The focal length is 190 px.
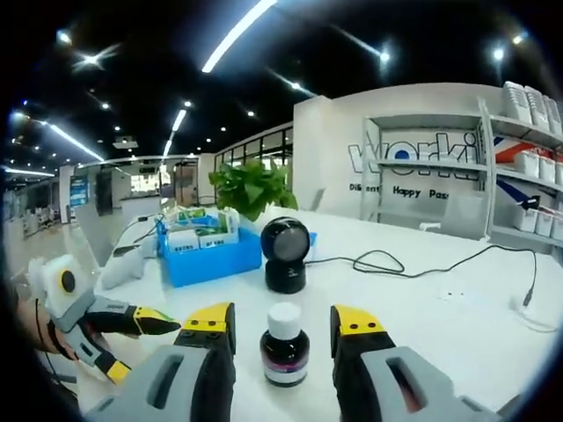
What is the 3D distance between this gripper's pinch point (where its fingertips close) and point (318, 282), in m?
0.257

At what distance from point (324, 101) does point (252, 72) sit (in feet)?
4.299

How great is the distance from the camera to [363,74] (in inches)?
81.01

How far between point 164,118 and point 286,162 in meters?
3.430

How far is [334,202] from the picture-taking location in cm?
303.6

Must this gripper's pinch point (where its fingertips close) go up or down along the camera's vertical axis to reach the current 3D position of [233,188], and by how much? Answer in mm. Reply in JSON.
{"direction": "up", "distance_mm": 157}

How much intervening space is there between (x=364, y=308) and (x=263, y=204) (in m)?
0.515

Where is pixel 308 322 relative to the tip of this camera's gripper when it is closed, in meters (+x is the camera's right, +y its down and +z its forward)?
(0.018, 0.102, 0.120)

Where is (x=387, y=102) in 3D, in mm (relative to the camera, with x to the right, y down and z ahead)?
(1436, -1677, 2063)

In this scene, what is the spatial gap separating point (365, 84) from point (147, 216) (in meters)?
3.271

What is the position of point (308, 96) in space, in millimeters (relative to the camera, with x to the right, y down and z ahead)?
(358, -2252, 2934)

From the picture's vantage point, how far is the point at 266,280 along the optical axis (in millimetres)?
348

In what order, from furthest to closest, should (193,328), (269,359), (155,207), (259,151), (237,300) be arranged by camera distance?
(259,151) → (155,207) → (237,300) → (269,359) → (193,328)

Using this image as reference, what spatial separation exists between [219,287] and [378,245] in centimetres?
50.5

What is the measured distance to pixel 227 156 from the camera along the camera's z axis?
627.0cm

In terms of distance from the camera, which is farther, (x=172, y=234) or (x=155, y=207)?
(x=155, y=207)

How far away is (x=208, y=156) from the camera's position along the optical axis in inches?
244.88

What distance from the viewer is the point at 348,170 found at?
2775mm

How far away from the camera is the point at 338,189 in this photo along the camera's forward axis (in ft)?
9.710

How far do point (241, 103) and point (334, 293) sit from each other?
164.62 inches

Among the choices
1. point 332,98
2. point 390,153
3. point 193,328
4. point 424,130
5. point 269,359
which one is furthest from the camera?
point 332,98

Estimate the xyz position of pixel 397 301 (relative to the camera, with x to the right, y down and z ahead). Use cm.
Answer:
(19.6, 15.2, 27.2)

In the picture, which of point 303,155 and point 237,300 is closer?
point 237,300

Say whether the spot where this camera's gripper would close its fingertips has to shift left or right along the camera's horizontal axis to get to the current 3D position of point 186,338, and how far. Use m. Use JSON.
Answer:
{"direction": "left", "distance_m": 0.057}

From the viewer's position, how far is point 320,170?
2.926m

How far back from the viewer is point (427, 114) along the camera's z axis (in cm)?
133.3

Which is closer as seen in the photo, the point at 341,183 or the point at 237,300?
the point at 237,300
